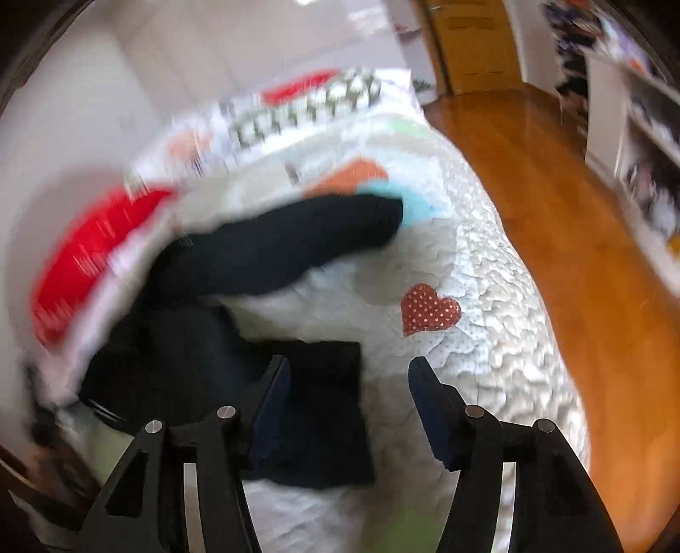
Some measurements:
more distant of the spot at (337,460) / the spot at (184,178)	the spot at (184,178)
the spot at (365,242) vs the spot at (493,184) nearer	the spot at (365,242)
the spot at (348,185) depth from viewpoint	29.4 centimetres
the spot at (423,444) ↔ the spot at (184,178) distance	84.9 centimetres
